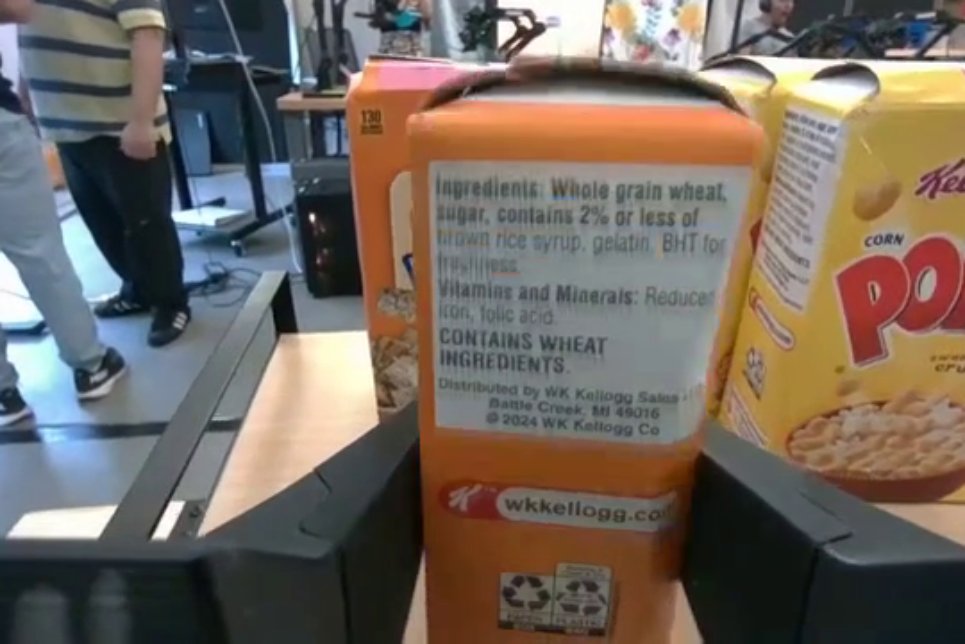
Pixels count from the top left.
Suppose you stand behind the camera facing the same way. Which shoulder, right or left, is the yellow cereal box located at (903,321) farther from?
left
To slip past the yellow cereal box located at (903,321) without contact, should the gripper travel along the right or left part of the frame?
left
